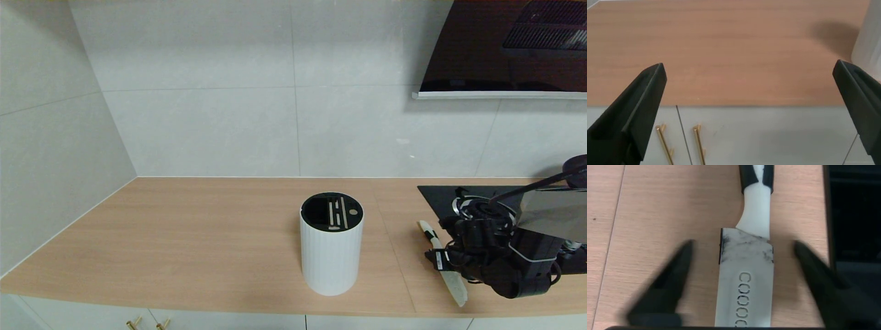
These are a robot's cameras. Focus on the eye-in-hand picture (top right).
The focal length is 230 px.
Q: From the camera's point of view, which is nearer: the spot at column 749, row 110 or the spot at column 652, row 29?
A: The spot at column 749, row 110
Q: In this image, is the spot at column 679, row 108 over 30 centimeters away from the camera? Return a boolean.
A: True
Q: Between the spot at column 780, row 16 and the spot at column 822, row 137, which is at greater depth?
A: The spot at column 780, row 16
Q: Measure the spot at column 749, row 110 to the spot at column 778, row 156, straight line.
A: 20.0 centimeters
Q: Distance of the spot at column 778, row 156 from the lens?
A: 57.9 centimeters
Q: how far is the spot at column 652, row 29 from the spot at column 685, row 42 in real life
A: 14.4 centimeters
